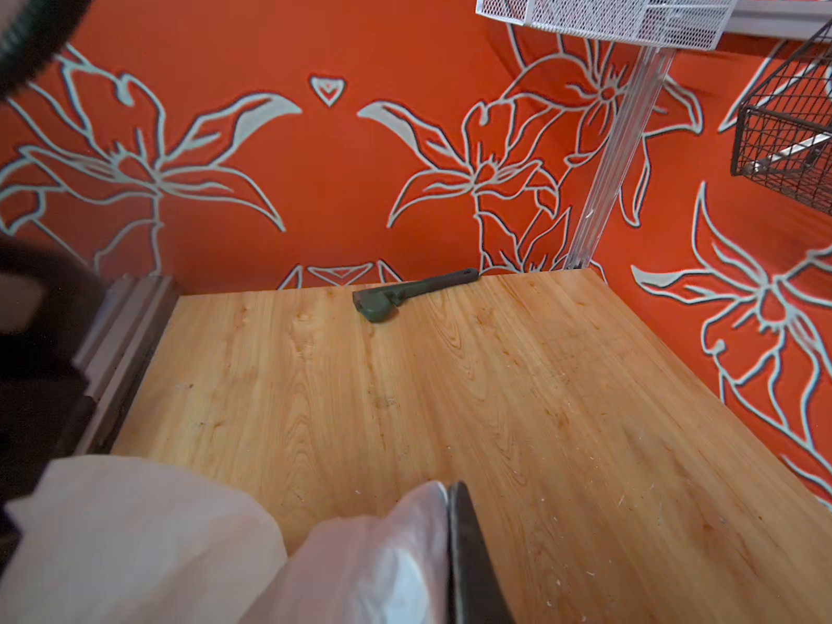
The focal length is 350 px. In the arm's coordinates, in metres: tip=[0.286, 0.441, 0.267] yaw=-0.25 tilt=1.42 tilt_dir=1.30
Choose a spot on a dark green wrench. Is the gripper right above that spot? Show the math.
Dark green wrench: pixel (377, 301)
Going straight down, the gripper lands: below the image
Gap right in the image ≈ -0.080 m
Gap up in the image ≈ 0.383 m
Image right, in the arm's axes = (cos(yaw), sin(yaw)) = (cos(-0.25), sin(-0.25)) = (0.969, -0.247)
Image up, in the arm's axes = (-sin(yaw), cos(yaw)) = (0.247, 0.969)
Move = gap right × image right + gap up × image up = -0.080 × (0.969, -0.247) + 0.383 × (0.247, 0.969) = (0.017, 0.391) m
Goal = tip + move = (0.286, 0.441) + (0.017, 0.391) = (0.303, 0.832) m
Length of the move = √(0.017² + 0.391²) = 0.391 m
Lined up (within 0.02 m)? 0.391 ≥ 0.02, so no
